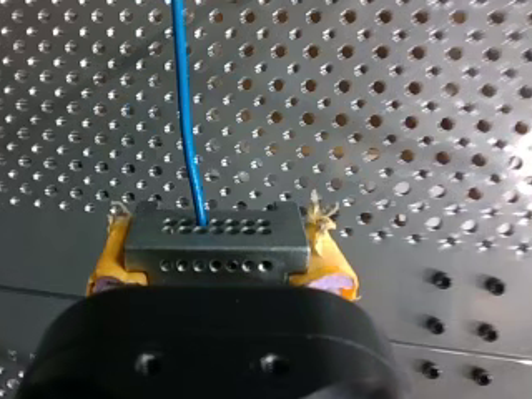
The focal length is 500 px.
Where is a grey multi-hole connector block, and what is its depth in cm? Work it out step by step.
Position in the image: (248, 250)
Edges: (125, 243), (306, 243)
Size in pixels = 306 - 125 = 181 px
True size ≈ 4.3 cm
Distance = focal length × true size / size in pixels = 500 × 4.3 / 181 = 11.9 cm
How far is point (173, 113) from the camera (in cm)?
33.1
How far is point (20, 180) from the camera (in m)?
0.367
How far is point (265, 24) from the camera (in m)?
0.308
